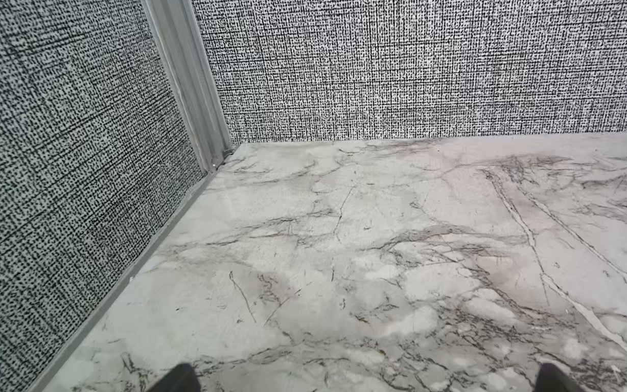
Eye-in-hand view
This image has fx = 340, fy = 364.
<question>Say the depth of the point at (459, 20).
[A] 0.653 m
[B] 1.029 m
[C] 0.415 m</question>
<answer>C</answer>
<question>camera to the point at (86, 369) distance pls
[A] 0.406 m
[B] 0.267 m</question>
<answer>B</answer>
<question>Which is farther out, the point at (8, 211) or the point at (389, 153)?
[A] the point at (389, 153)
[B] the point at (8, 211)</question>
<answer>A</answer>
